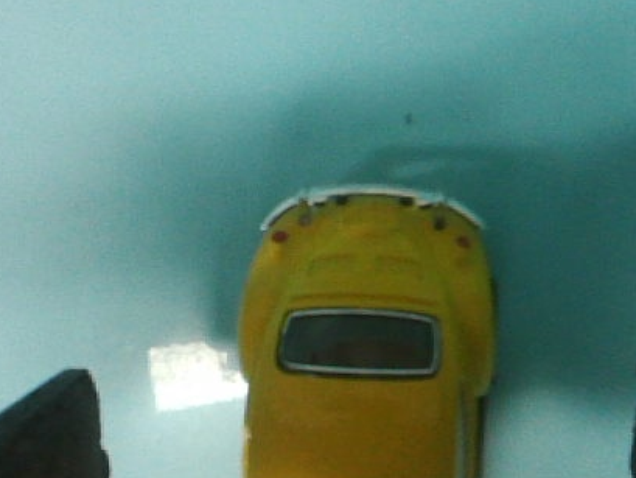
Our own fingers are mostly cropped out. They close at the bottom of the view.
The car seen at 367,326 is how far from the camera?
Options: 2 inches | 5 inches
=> 5 inches
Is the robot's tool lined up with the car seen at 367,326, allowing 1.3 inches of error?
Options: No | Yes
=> Yes
